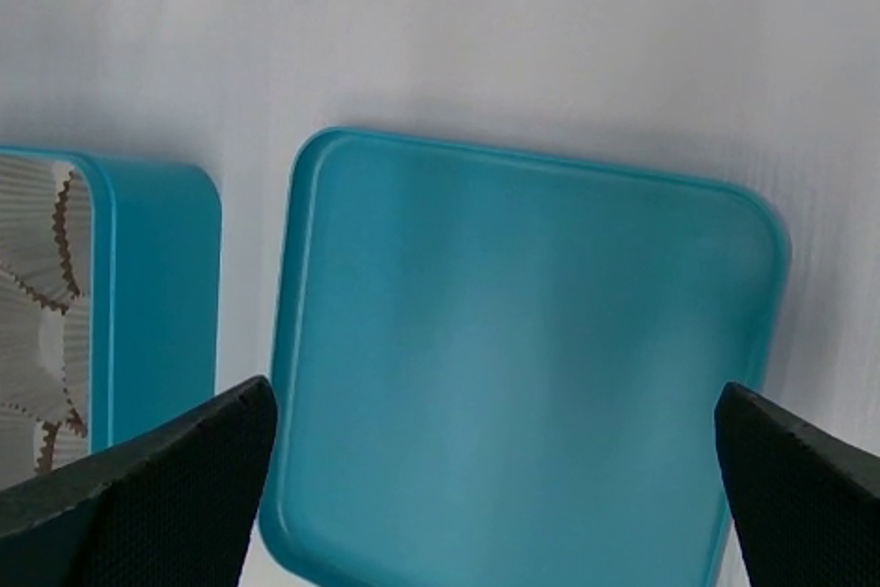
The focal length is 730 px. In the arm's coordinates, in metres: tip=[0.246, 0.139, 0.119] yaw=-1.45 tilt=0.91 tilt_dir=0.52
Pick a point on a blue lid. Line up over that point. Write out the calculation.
Blue lid: at (522, 425)
Going straight down, the gripper lands at: (637, 350)
Gap right in the picture ≈ -0.041 m
Gap up in the picture ≈ -0.029 m
Picture right, in the arm's axes = (cos(yaw), sin(yaw)) = (cos(-1.45), sin(-1.45)) = (0.121, -0.993)
Picture up, in the arm's axes = (-sin(yaw), cos(yaw)) = (0.993, 0.121)
Move = gap right × picture right + gap up × picture up = -0.041 × (0.121, -0.993) + (-0.029) × (0.993, 0.121) = (-0.034, 0.037) m
Goal = tip + move = (0.246, 0.139) + (-0.034, 0.037) = (0.212, 0.176) m
Length of the move = √((-0.034)² + 0.037²) = 0.050 m
Lined up before moving (within 0.02 m)? 0.050 ≥ 0.02, so no
